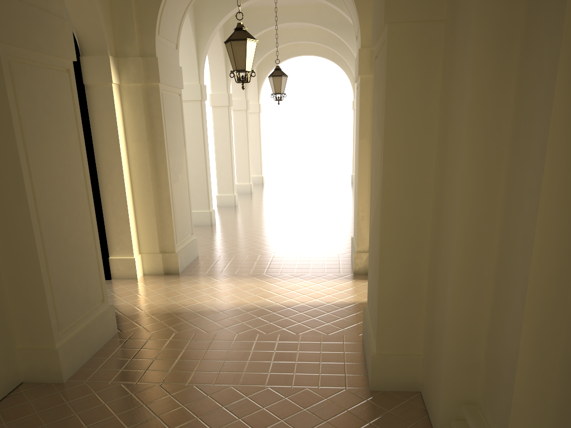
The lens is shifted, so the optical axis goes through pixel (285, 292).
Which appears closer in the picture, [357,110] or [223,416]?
[223,416]

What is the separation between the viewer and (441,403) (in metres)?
4.24

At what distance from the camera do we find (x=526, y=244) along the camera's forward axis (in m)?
3.10

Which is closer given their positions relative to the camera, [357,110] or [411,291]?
[411,291]

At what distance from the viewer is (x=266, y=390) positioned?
538 cm

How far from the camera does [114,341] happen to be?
673 centimetres

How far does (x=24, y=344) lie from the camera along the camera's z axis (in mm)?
5588

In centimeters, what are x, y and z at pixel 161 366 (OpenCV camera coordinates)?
(-151, 92, 598)

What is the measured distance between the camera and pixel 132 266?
951 cm

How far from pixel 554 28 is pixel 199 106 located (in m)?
12.4

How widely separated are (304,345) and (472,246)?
3.11m

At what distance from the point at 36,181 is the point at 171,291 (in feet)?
12.6

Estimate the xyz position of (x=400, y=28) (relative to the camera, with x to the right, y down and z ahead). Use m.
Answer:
(1.00, -2.29, 4.23)

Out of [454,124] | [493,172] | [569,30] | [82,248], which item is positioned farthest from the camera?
[82,248]

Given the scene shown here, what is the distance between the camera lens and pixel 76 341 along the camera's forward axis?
5.91m

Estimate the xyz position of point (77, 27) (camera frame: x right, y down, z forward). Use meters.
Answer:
(-3.50, -4.44, 8.20)

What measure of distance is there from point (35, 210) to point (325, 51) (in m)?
21.7

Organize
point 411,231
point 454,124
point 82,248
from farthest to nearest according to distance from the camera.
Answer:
point 82,248
point 411,231
point 454,124

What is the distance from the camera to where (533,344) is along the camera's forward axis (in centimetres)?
319

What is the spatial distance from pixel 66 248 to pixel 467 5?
15.7 feet

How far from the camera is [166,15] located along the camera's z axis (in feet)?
28.9

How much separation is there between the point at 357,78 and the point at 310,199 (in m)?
10.8

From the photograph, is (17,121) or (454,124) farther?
(17,121)
